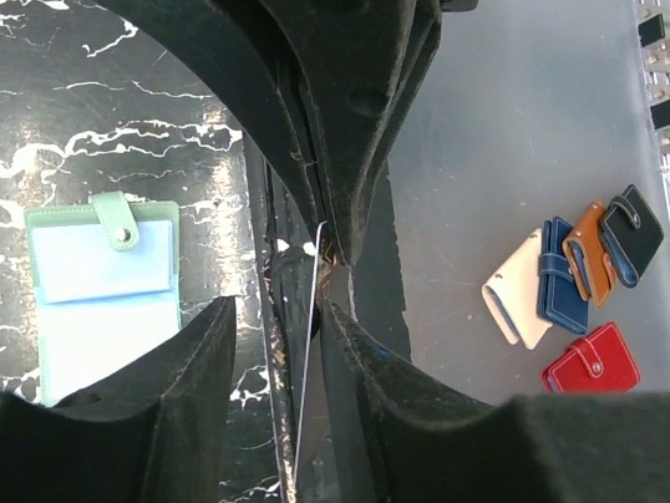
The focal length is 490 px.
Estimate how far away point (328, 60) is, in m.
0.088
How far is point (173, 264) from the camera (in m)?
0.374
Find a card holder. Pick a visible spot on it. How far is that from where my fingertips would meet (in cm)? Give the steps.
Where the fingertips would meet: at (276, 312), depth ≈ 14.9 cm
Card holder: at (511, 289), depth ≈ 46.9 cm
Forward = object depth - fingertip depth = 46.9 - 14.9 = 32.0 cm
Right of the fingertips ≈ 22.3 cm
Down from the fingertips ≈ 1.7 cm
Distance = sqrt(forward^2 + right^2 + down^2) = sqrt(32.0^2 + 22.3^2 + 1.7^2) = 39.0 cm
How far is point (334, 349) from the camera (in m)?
0.106
